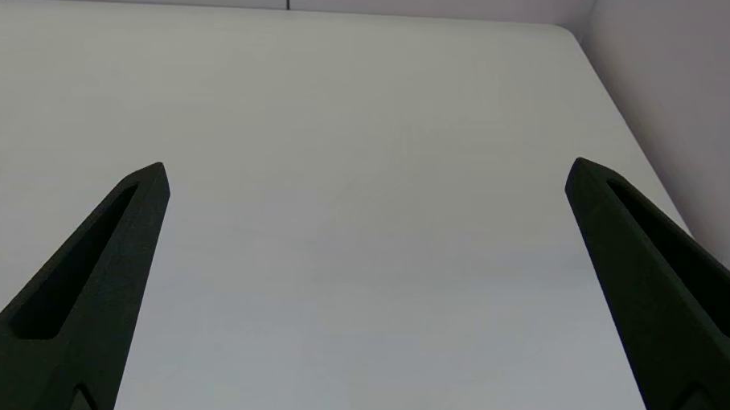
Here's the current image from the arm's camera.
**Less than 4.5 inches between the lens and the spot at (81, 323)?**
Yes.

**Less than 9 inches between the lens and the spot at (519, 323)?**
No.

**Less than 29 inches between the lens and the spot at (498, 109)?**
Yes.

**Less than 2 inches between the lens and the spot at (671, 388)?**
No.

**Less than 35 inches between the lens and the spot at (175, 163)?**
Yes.

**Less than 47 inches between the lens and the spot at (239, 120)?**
Yes.

